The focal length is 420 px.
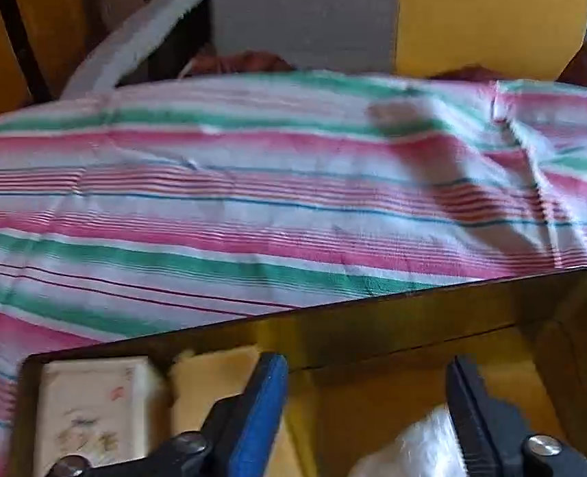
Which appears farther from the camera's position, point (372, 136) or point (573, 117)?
point (573, 117)

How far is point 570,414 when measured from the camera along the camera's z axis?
0.159m

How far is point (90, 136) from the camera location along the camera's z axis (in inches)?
13.39

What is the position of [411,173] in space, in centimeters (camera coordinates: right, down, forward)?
(7.8, -4.4, 27.1)

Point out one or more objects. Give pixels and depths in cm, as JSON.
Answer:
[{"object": "open box", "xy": [435, 300], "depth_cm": 16.2}, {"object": "white carton", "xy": [92, 422], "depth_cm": 14.0}]

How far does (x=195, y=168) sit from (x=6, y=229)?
0.174m

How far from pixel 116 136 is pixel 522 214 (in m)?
0.316

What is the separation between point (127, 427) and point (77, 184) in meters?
0.231

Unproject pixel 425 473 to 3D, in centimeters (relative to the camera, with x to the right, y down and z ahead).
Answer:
(4.5, 8.5, 13.0)

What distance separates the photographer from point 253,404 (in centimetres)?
9.4

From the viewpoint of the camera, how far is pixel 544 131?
32.5 cm

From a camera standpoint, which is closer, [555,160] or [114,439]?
[114,439]

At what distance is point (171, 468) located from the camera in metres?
0.070

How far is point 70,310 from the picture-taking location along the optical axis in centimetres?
23.5

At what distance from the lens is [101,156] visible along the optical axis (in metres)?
0.322

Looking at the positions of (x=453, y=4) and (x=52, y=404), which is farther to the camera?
(x=453, y=4)

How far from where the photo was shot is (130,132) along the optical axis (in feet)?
1.088

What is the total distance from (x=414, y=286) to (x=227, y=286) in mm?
103
